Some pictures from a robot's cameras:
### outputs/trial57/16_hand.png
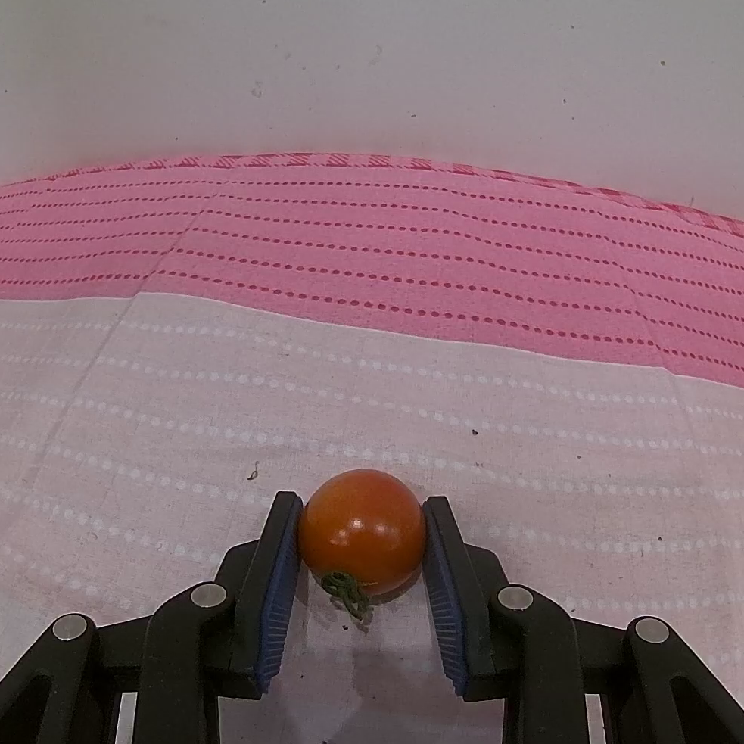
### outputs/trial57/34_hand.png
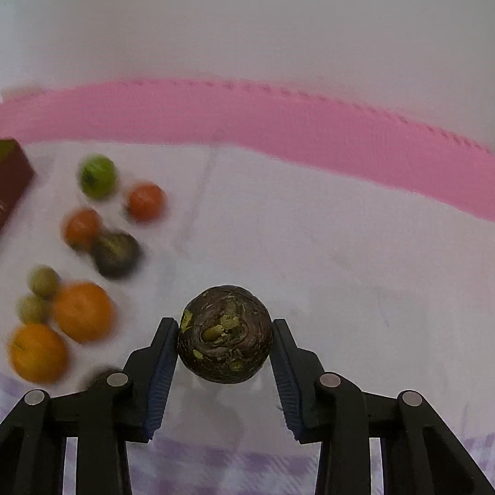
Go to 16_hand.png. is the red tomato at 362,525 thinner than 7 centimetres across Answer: Yes.
